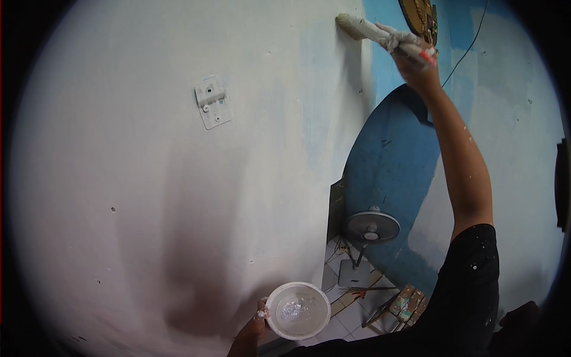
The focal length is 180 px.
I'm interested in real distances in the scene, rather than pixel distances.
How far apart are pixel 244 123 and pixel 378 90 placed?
320 millimetres

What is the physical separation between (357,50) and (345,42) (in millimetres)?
36

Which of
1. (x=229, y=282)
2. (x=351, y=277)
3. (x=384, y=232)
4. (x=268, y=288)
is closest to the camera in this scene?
(x=229, y=282)

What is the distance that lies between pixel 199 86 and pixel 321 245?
506 mm

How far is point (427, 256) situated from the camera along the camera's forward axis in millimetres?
1146

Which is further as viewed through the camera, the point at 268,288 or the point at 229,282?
the point at 268,288

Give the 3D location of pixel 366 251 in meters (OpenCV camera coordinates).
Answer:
(0.918, 0.794, 1.948)

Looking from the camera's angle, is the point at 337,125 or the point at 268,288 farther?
the point at 268,288

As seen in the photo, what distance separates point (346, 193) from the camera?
1.880 m

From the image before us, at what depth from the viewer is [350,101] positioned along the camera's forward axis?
12.84 inches

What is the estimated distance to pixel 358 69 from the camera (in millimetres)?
295

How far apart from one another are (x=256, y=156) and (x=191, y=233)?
0.583ft

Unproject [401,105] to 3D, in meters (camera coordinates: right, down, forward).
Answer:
(0.809, -0.573, 1.050)

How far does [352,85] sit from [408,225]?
148.5 cm

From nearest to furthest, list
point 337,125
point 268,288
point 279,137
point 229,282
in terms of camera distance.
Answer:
point 279,137, point 337,125, point 229,282, point 268,288

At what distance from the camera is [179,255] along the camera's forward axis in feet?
0.924

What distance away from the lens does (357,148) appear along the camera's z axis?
1.555 meters

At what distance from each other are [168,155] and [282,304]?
0.488 meters

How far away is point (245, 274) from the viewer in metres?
0.414

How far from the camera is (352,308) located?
1505mm

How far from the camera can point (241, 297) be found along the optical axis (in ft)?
1.530

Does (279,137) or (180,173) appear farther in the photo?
(279,137)

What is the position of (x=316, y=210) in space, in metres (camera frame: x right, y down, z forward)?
(0.063, 0.059, 0.428)
